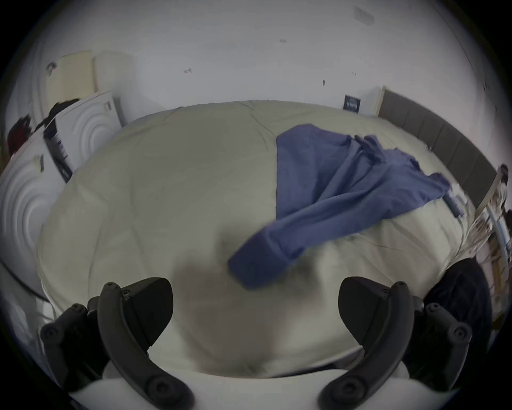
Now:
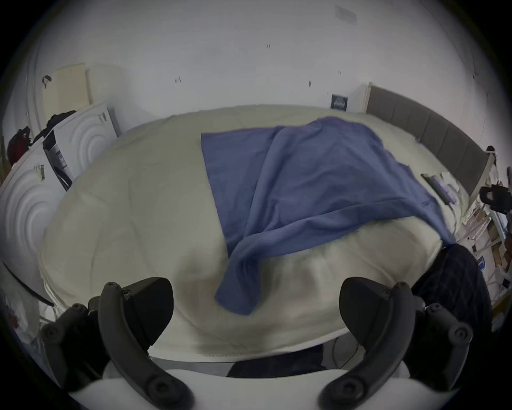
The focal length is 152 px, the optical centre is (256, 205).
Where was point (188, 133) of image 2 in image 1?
[197, 127]
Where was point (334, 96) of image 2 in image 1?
[347, 97]
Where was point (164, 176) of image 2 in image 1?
[170, 176]
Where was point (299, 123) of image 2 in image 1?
[320, 123]
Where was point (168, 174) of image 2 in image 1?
[175, 173]
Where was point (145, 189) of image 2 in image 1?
[147, 190]
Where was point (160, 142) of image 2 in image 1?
[166, 135]
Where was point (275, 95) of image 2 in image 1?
[287, 93]
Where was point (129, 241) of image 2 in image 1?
[128, 257]
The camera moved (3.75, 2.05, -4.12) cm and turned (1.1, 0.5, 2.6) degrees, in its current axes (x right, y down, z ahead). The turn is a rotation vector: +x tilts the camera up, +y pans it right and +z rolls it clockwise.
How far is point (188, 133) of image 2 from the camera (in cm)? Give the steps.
Same point in image 1: (197, 127)
Lens distortion: too large to triangulate
Depth by eye ≈ 44.0 cm
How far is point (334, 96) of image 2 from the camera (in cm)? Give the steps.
Same point in image 1: (347, 97)
Lens distortion: too large to triangulate
Depth by eye ≈ 94.8 cm
